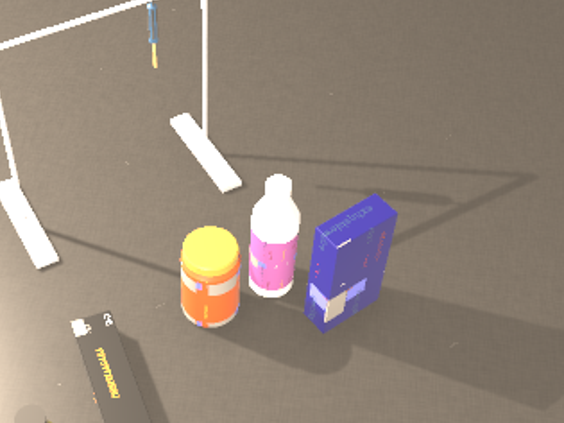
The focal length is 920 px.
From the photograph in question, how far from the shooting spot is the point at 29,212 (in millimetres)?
1225

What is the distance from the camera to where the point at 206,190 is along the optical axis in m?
1.286

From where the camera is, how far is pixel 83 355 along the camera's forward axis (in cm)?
105.5

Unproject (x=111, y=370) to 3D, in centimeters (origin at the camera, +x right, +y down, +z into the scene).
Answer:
(-19.5, 18.1, 104.5)

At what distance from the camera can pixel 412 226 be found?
49.88 inches

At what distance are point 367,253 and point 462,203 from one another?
0.278 m

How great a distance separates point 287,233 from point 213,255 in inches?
3.57

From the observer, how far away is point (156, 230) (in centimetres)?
123.4

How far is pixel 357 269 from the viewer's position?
1084 millimetres

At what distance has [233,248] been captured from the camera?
107.1 centimetres

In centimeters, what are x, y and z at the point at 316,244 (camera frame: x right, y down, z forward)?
(3.8, 3.7, 105.3)

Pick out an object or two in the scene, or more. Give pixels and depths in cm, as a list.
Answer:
- box (117, 395): 102.5 cm

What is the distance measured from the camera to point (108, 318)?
109.1 centimetres

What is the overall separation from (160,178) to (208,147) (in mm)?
85
